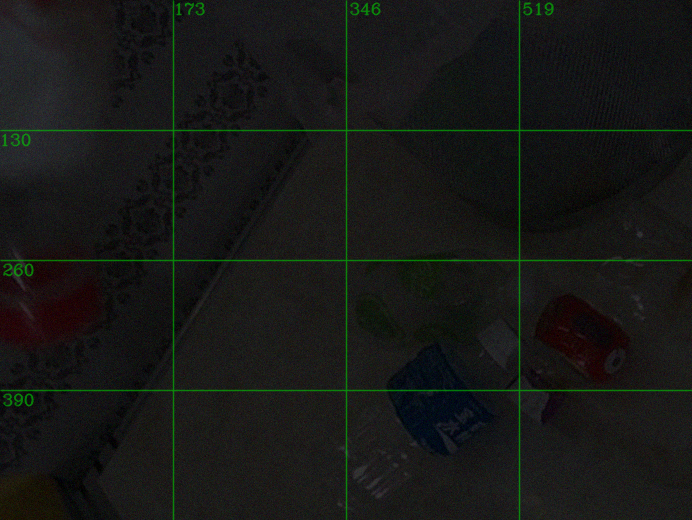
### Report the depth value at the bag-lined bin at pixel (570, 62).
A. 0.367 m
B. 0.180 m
A

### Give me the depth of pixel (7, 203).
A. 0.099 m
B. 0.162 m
B

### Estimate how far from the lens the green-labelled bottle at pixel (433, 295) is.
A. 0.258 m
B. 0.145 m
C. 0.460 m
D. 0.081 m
C

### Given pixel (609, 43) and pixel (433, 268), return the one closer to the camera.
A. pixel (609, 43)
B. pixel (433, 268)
A

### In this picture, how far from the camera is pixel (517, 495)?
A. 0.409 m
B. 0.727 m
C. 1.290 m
A

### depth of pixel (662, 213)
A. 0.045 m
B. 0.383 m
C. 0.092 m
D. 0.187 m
B

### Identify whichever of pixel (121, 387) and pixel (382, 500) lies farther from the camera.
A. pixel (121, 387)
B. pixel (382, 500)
A

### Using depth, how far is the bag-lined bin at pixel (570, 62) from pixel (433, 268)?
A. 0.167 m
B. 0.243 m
A

